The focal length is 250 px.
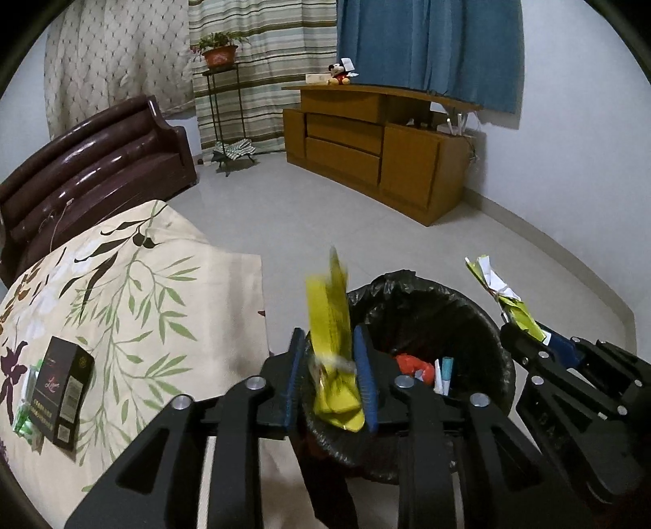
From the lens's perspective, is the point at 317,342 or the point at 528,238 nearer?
the point at 317,342

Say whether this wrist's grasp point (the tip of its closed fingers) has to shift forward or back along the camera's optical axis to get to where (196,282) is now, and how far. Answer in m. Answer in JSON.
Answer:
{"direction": "forward", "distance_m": 0.050}

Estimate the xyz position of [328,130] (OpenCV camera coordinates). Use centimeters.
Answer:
(-0.4, -91.2, 141.6)

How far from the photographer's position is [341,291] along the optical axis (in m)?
0.128

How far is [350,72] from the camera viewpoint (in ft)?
4.078

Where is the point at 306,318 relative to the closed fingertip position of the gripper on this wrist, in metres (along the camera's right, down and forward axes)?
(-0.081, 0.123, 0.744)

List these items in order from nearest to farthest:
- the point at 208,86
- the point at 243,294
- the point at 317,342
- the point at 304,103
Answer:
the point at 317,342 < the point at 243,294 < the point at 304,103 < the point at 208,86

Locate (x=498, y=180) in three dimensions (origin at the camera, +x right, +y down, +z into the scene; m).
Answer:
(1.063, -0.582, 1.231)

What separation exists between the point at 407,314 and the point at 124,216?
1.567ft

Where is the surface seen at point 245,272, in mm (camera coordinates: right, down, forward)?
(-75, -1, 215)

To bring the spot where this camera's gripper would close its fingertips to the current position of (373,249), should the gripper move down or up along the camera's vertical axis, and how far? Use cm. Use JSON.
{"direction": "up", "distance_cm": 14.6}

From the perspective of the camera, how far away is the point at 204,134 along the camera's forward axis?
1.934 metres

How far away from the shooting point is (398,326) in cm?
33.4

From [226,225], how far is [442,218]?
1246 mm

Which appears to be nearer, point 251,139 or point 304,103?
point 304,103

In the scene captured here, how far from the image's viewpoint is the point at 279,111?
75.02 inches

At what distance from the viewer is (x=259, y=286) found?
216 millimetres

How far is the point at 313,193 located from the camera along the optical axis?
1.549 metres

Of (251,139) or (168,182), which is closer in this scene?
(168,182)

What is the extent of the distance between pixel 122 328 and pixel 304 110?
5.646ft

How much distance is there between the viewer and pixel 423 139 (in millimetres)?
983

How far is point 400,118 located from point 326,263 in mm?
881

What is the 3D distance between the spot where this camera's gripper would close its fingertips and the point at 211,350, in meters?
0.077

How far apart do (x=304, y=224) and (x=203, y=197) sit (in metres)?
0.906

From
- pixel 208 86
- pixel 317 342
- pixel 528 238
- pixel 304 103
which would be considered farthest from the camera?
pixel 208 86

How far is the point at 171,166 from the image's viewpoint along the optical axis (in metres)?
1.501

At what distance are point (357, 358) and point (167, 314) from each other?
0.459 ft
